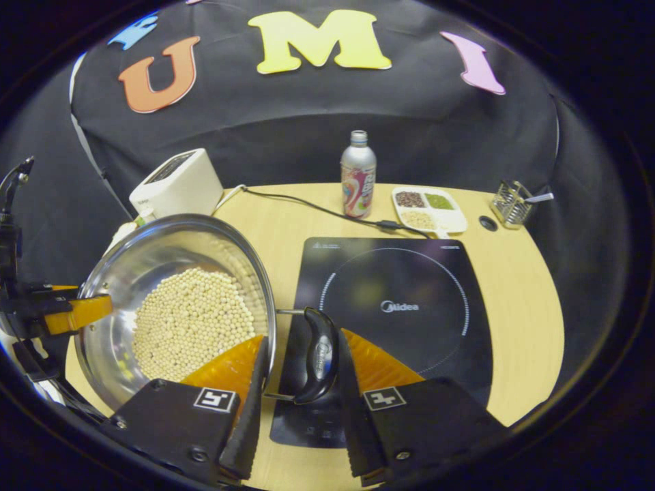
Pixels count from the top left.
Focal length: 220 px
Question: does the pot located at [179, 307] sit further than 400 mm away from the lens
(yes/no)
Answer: No

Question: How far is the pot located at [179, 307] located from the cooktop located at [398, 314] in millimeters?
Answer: 265

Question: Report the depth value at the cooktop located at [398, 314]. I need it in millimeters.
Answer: 261

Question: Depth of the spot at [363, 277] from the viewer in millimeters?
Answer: 311

